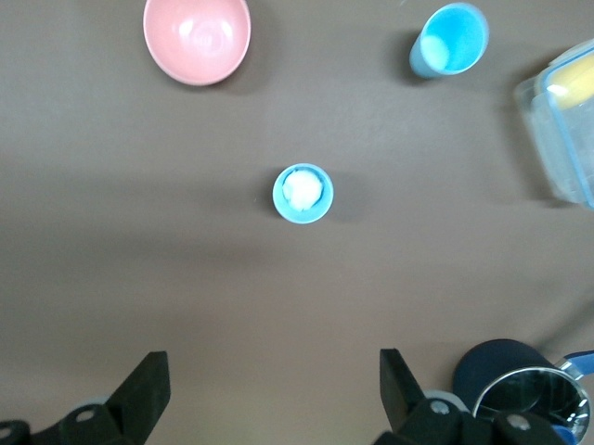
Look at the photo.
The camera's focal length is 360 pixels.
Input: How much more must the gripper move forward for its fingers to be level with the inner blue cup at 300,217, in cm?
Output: 36.5cm
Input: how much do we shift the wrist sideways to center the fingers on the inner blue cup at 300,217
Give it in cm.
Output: right 1.6cm
